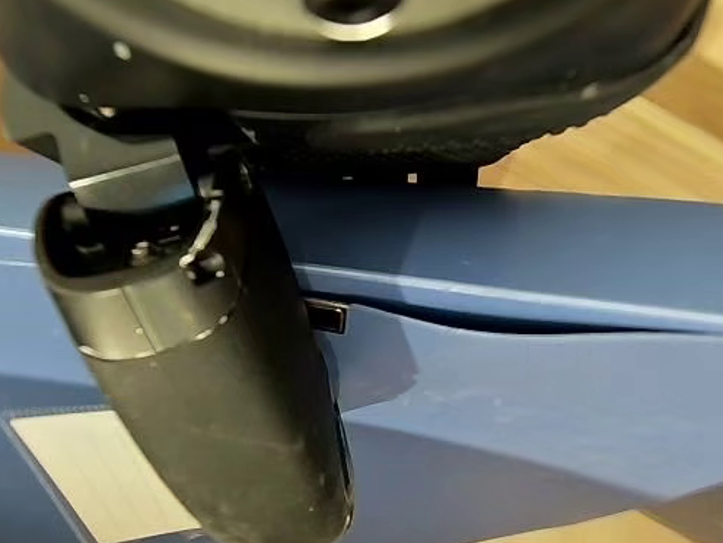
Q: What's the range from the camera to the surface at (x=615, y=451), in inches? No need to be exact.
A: 4 in.
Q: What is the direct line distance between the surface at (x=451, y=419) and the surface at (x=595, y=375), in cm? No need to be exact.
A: 3 cm.
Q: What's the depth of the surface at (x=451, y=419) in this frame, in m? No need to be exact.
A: 0.09 m.
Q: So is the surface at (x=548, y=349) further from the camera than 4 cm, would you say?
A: Yes.
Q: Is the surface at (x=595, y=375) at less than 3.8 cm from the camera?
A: No.
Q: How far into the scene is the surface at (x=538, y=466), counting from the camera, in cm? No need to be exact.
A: 10 cm.
